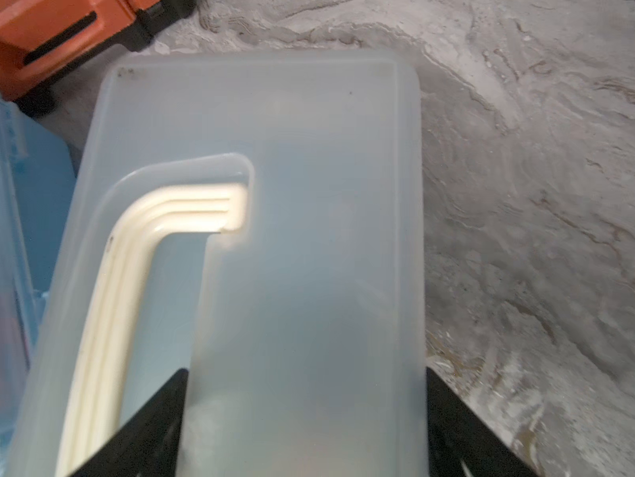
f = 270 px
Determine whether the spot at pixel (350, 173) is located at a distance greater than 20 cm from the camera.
no
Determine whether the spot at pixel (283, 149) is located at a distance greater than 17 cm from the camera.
no
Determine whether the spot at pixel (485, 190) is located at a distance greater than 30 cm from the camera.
no
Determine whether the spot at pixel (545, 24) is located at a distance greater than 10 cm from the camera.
yes
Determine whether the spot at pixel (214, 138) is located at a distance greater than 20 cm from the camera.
no
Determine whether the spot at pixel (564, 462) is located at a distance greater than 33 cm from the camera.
no
